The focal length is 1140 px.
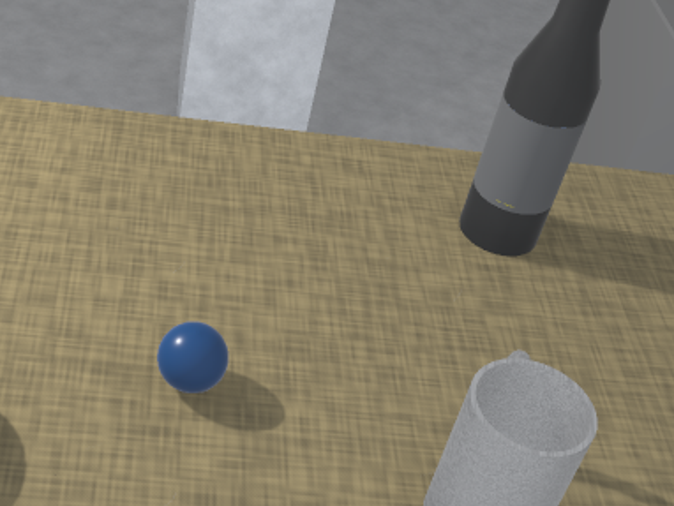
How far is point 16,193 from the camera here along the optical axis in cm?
79.4

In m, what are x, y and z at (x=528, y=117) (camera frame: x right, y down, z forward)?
(0.128, -0.091, 0.779)

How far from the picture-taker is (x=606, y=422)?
2.430 feet

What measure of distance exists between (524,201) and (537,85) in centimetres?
9.2

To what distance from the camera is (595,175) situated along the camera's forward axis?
95.9cm

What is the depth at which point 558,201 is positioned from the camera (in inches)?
36.17

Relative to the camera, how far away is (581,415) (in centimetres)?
61.1

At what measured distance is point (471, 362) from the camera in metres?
0.757

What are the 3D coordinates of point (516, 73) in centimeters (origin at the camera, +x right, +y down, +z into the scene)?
(12.0, -12.1, 77.8)

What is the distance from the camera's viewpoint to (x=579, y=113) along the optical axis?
0.777 meters

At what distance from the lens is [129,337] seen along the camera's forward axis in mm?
710
